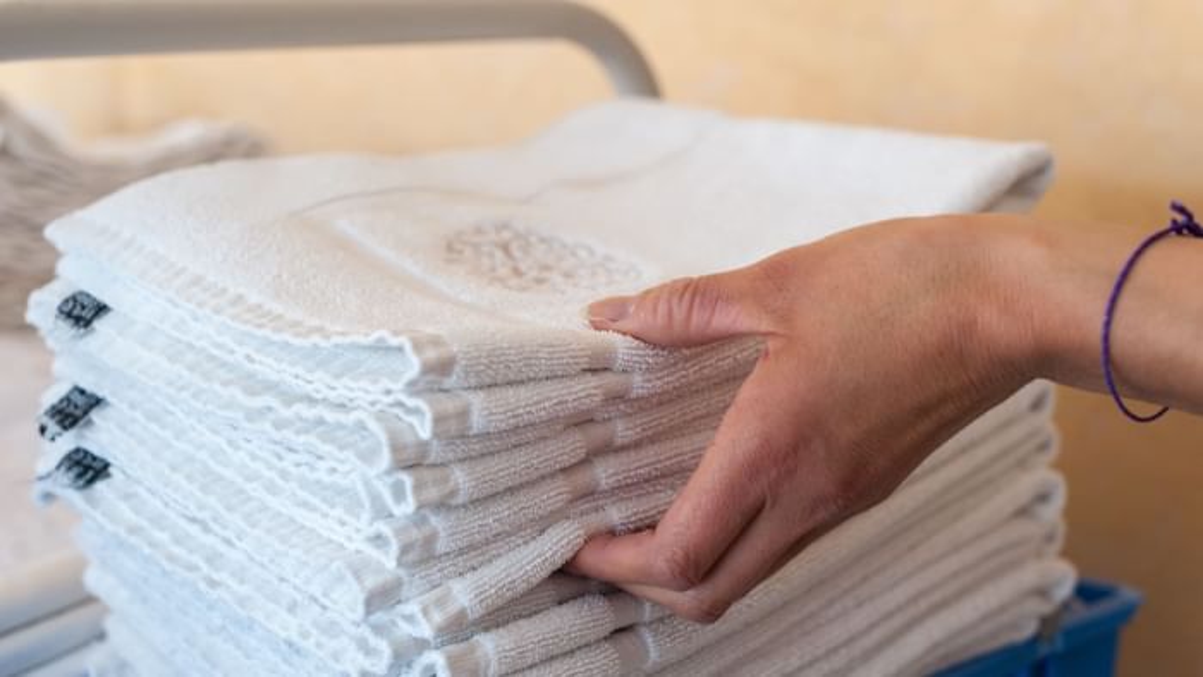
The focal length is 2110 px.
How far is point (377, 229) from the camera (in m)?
0.713
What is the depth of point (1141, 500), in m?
0.935
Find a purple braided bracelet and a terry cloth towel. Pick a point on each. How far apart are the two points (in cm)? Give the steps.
Purple braided bracelet: at (1109, 317), depth ≈ 59.3 cm
Terry cloth towel: at (502, 239), depth ≈ 73.8 cm
Gap across the image ≈ 17.9 cm
Depth gap = 73.8 − 59.3 = 14.5 cm
Straight-line distance = √(gap across the image² + depth gap²) = √(17.9² + 14.5²) = 23.0 cm
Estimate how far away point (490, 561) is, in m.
0.603
